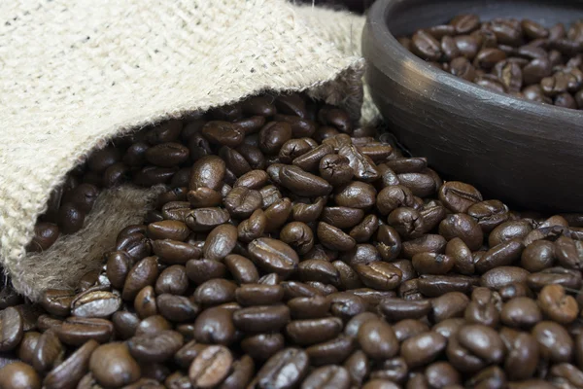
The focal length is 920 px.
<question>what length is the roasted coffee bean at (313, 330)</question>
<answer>1.1 cm</answer>
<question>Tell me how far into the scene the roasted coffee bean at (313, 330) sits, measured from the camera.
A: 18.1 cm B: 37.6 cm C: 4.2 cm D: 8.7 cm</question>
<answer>A: 18.1 cm</answer>
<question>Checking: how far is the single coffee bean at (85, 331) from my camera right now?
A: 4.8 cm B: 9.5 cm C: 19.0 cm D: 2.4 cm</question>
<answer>C: 19.0 cm</answer>
